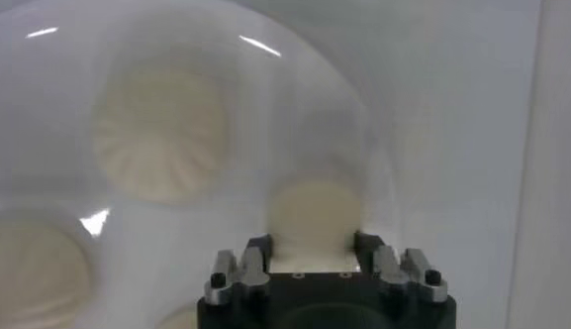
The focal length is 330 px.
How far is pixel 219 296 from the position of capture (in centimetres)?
14.4

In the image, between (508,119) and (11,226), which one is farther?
(508,119)

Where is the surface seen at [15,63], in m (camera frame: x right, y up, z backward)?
(-0.149, 0.055, -0.185)

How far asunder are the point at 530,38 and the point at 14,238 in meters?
0.421

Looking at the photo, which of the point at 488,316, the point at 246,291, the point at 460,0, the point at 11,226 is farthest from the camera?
the point at 488,316

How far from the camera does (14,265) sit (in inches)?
7.75

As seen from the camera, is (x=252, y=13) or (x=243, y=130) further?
(x=243, y=130)

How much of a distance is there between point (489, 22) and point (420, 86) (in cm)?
8.9

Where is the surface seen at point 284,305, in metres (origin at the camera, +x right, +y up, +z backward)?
(0.000, -0.062, -0.142)

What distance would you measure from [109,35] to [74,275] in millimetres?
148

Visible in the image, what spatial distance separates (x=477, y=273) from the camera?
295 millimetres

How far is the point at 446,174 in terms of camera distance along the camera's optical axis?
275mm

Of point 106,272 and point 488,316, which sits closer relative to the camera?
point 106,272

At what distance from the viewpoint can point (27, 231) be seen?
199 mm

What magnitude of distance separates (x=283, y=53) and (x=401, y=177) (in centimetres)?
13.7

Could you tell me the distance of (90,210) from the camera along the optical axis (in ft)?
0.682

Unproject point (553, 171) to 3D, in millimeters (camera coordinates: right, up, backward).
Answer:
(258, -7, -299)

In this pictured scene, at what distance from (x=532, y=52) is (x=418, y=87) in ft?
0.415

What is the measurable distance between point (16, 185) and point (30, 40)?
0.273 feet

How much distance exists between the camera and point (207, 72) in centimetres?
21.2

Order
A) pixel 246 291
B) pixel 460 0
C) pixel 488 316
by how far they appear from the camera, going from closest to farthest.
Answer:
1. pixel 246 291
2. pixel 460 0
3. pixel 488 316

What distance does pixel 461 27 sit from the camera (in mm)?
265

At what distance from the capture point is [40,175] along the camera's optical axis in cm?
19.8
